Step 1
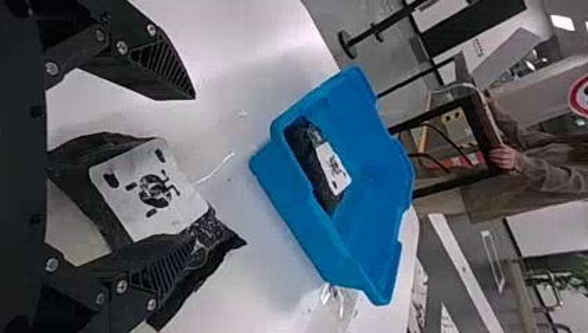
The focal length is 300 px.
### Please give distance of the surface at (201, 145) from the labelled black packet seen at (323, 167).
The distance of the surface at (201, 145) from the labelled black packet seen at (323, 167) is about 15.7 cm.

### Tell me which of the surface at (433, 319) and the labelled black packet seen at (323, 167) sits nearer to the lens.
Out of the surface at (433, 319) and the labelled black packet seen at (323, 167), closest to the camera is the labelled black packet seen at (323, 167).

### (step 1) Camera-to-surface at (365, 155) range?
By my estimate, the surface at (365, 155) is 57.6 cm from the camera.

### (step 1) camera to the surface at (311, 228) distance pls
The surface at (311, 228) appears at a camera distance of 33.1 cm.

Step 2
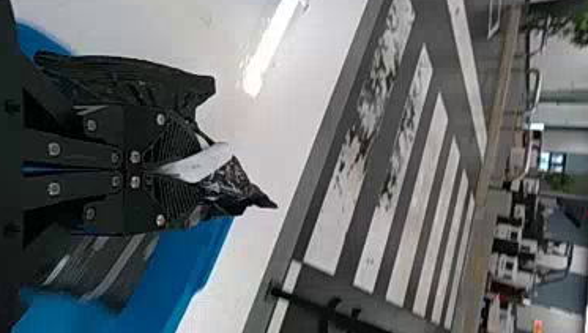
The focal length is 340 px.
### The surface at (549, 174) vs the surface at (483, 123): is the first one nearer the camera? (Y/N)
N.

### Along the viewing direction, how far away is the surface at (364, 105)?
Along the camera's viewing axis, the surface at (364, 105) is 234.3 cm out.

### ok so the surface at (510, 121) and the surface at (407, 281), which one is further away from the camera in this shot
Of the pair the surface at (510, 121) and the surface at (407, 281), the one farther out is the surface at (510, 121).

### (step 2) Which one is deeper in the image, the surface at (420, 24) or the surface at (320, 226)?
In terms of distance to the camera, between the surface at (320, 226) and the surface at (420, 24) the larger belongs to the surface at (420, 24).

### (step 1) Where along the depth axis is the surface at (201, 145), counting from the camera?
The scene depth at the surface at (201, 145) is 29.9 cm.

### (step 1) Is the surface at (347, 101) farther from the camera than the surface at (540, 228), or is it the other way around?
Given the surface at (347, 101) and the surface at (540, 228), the farther one from the lens is the surface at (540, 228).

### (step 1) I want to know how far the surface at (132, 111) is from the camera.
The image puts the surface at (132, 111) at a depth of 25.3 cm.

